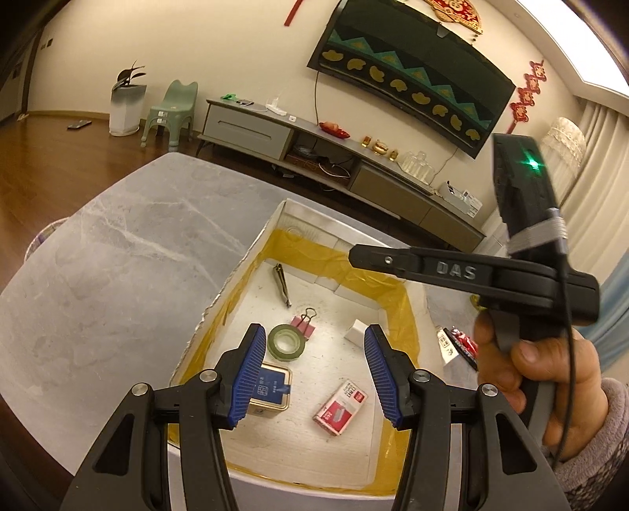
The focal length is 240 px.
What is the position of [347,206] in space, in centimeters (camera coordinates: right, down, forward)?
(24.6, -45.2, 175.8)

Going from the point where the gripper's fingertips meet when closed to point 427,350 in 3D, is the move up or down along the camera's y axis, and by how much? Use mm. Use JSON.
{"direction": "down", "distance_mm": 63}

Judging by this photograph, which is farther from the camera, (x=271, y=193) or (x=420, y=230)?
(x=420, y=230)

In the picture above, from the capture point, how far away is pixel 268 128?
1335mm

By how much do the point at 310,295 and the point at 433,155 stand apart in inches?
70.99

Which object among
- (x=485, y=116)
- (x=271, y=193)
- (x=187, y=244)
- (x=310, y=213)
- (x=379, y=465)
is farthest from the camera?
(x=485, y=116)

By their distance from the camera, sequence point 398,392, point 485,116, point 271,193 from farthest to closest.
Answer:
point 485,116, point 271,193, point 398,392

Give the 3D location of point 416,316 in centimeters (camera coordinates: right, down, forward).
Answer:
(13.7, 6.6, 29.9)

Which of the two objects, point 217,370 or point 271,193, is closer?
point 217,370

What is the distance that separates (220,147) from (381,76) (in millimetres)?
1358

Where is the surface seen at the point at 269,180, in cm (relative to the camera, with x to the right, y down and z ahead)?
(-31.9, -60.9, 160.8)

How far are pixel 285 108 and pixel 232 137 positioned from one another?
466 mm

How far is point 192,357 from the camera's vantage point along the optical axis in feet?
0.516

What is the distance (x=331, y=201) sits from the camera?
1712mm

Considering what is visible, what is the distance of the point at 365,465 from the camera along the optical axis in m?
0.214

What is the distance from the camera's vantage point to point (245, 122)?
1.315 m

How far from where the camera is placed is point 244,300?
1.067ft

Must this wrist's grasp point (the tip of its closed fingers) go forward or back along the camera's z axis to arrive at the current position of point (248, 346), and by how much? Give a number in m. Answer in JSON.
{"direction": "back", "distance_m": 0.034}

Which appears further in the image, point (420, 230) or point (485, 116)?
point (420, 230)

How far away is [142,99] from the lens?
1.268 meters

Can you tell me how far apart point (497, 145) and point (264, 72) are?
187.2 cm

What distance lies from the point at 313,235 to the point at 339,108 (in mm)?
1598

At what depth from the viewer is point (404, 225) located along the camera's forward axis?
185.6cm

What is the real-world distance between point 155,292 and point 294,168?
55.41 inches

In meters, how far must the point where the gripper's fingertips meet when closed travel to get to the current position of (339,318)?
0.247

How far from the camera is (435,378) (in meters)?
0.073

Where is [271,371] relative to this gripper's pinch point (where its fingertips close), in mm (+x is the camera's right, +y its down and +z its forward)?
(-42, 68, 89)
